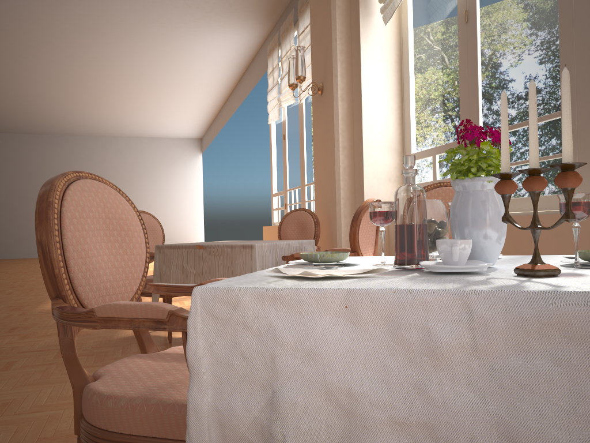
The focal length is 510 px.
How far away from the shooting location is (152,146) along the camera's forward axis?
17588 millimetres

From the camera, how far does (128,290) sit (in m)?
1.39

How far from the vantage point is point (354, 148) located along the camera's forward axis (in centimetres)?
413

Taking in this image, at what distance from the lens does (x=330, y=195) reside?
13.9ft

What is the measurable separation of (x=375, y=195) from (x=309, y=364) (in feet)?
11.0

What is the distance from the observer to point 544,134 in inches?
105

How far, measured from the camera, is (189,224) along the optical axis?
17.9 m

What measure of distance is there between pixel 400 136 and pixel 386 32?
0.83 metres

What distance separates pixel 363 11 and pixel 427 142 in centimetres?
117

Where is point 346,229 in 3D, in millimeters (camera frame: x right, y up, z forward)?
(416, -13, 4120)

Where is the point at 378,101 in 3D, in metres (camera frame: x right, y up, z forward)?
(0.65, 0.99, 4.01)

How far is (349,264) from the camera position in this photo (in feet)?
3.91

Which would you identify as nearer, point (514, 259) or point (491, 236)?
point (491, 236)

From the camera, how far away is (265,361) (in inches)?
30.0

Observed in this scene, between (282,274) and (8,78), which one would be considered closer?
(282,274)

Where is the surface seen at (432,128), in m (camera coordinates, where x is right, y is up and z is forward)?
(0.99, 0.71, 3.67)

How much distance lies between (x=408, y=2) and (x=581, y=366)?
152 inches

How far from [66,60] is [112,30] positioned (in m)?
1.91

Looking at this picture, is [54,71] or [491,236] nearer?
[491,236]

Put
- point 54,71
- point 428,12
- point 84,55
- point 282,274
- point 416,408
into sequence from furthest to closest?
point 54,71, point 84,55, point 428,12, point 282,274, point 416,408

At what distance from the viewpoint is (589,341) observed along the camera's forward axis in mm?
637

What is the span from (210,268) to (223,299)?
7.76 feet

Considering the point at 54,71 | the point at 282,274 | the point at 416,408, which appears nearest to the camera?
the point at 416,408
